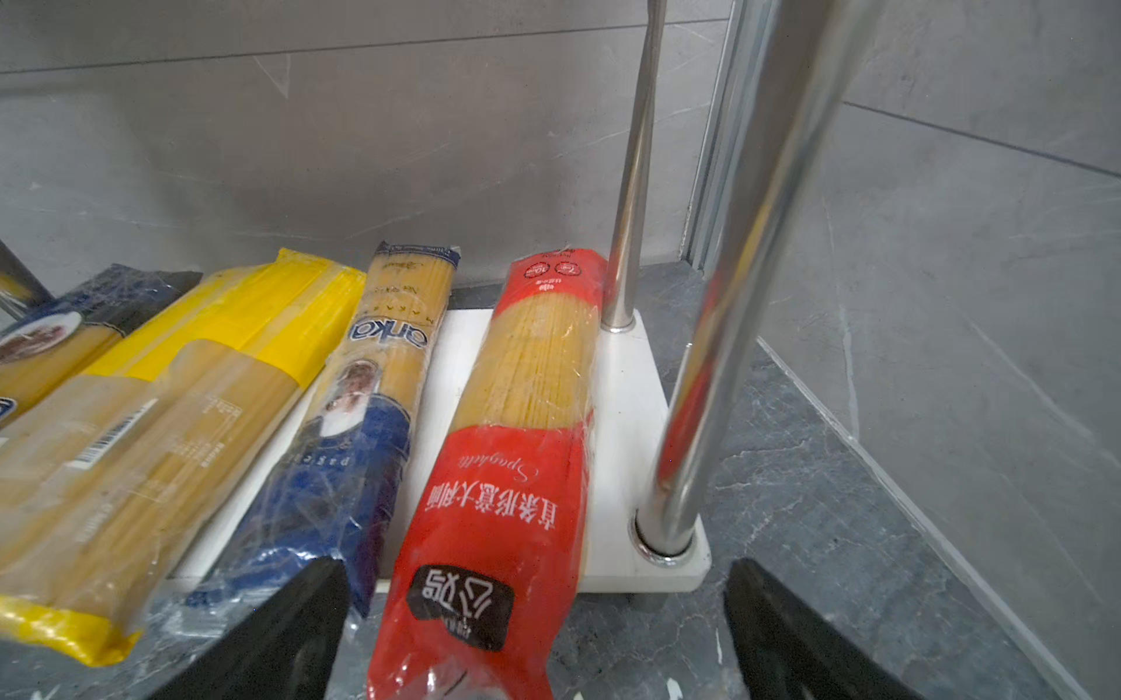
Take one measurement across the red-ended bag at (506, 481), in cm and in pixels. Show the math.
True size ≈ 7.1 cm
Edges: (434, 464), (586, 500)
Size in the image = √((586 − 434)² + (500 − 464)²) = 156 px
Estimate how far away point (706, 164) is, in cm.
46.9
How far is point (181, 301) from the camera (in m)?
0.314
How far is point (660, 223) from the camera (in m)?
0.516
